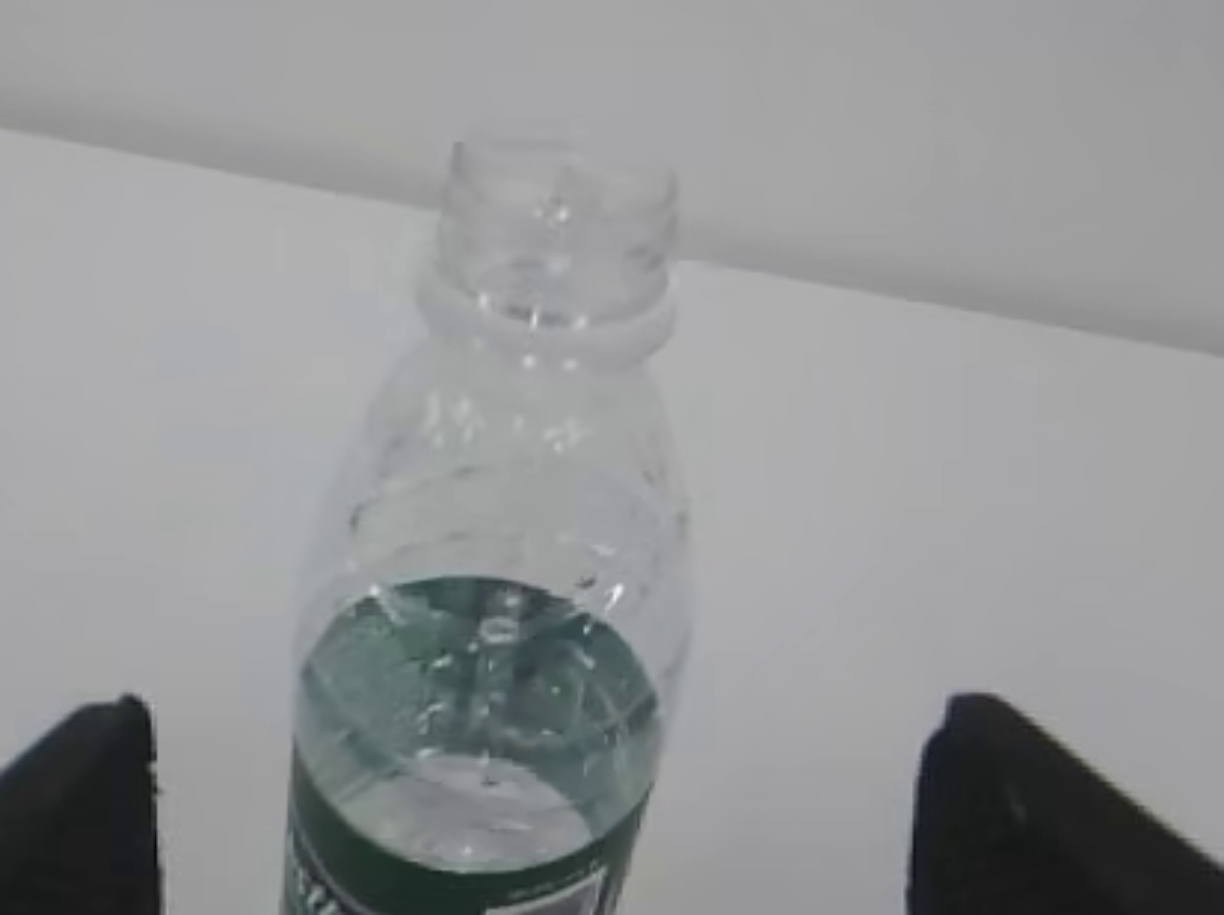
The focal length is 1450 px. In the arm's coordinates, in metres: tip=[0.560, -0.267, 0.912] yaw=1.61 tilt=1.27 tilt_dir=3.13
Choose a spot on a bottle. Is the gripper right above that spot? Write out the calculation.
Bottle: at (481, 768)
Going straight down, the gripper lands: below the image
Offset right in the image ≈ 0.006 m
Offset up in the image ≈ 0.046 m
Image right, in the arm's axes = (cos(yaw), sin(yaw)) = (cos(1.61), sin(1.61)) = (-0.039, 0.999)
Image up, in the arm's axes = (-sin(yaw), cos(yaw)) = (-0.999, -0.039)
Move = offset right * image right + offset up * image up = 0.006 * (-0.039, 0.999) + 0.046 * (-0.999, -0.039) = (-0.046, 0.004) m
New position = tip + move = (0.560, -0.267) + (-0.046, 0.004) = (0.514, -0.263) m
Distance to move = sqrt((-0.046)^2 + 0.004^2) = 0.046 m
Lined up (within 0.02 m)? 0.046 >= 0.02, so no
